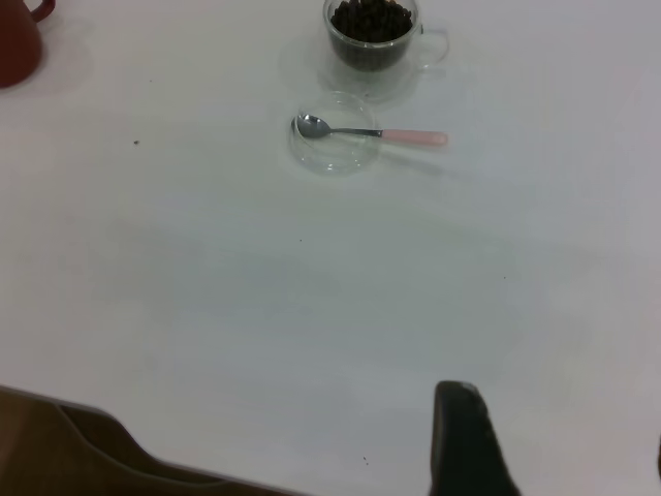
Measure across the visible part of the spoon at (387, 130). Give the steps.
Physical size: about 14.2 cm
Edges: (297, 125), (446, 134)
Apparent size = sqrt((446 - 297)^2 + (134 - 125)^2) = 149 px
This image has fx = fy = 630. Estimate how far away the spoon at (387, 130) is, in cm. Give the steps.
Depth = focal length * physical size / apparent size = 630 * 14.2 / 149 = 60.0 cm
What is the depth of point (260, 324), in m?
0.502
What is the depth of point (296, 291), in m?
0.517
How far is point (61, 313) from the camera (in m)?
0.506
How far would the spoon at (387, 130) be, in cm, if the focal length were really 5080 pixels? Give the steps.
Depth = focal length * physical size / apparent size = 5080 * 14.2 / 149 = 484.1 cm
